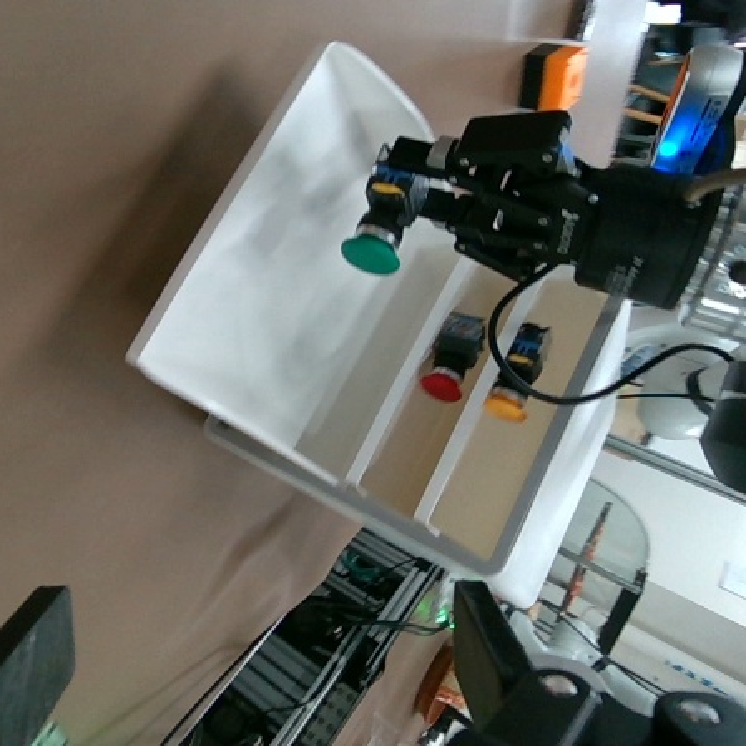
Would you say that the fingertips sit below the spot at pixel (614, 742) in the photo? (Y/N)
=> N.
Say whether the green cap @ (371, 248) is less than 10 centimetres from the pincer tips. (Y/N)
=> N
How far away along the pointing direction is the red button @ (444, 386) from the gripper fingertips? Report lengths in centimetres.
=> 39.3 centimetres forward.
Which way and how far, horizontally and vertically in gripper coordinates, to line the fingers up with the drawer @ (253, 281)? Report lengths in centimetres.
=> The gripper should go 3.0 centimetres to the left and 8.8 centimetres up.
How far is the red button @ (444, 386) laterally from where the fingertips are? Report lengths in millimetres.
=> That's 128 millimetres to the right.
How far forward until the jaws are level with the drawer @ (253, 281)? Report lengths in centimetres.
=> The drawer @ (253, 281): 31.9 centimetres.
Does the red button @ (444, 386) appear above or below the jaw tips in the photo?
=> In the photo, the red button @ (444, 386) is above the jaw tips.
